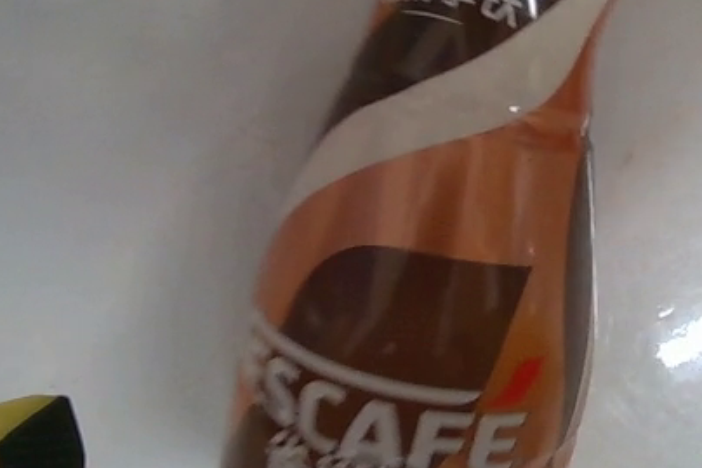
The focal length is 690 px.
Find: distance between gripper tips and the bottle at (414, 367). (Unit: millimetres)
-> 11 mm.
